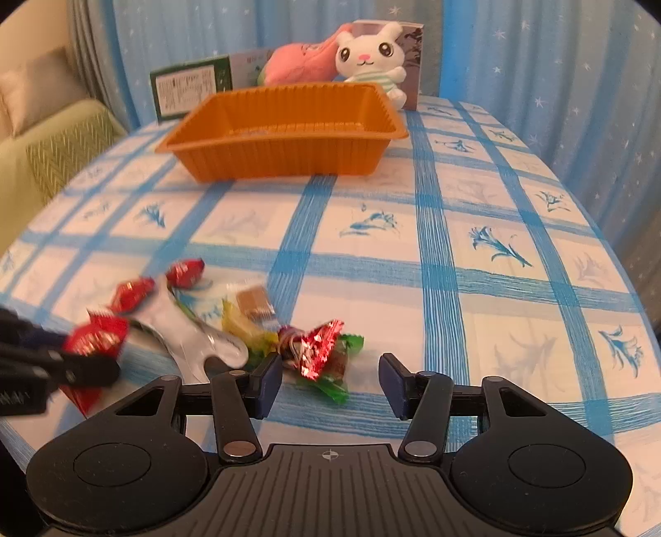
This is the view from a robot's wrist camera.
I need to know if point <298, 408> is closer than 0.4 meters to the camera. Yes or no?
yes
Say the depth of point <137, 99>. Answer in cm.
100.2 centimeters
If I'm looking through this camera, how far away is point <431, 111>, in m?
0.531 meters
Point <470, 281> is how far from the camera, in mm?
223 millimeters
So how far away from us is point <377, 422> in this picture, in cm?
15.5 centimeters
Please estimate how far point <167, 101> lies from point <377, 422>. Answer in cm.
70.0 centimeters
